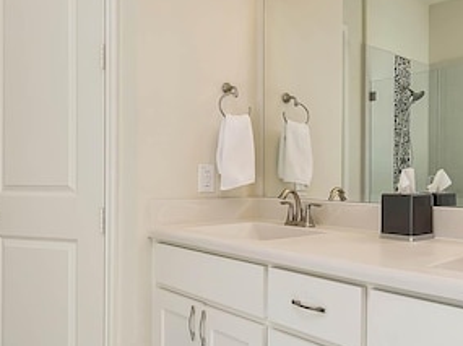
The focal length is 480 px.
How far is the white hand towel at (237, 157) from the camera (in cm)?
205.9
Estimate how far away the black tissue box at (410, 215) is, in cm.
153.2
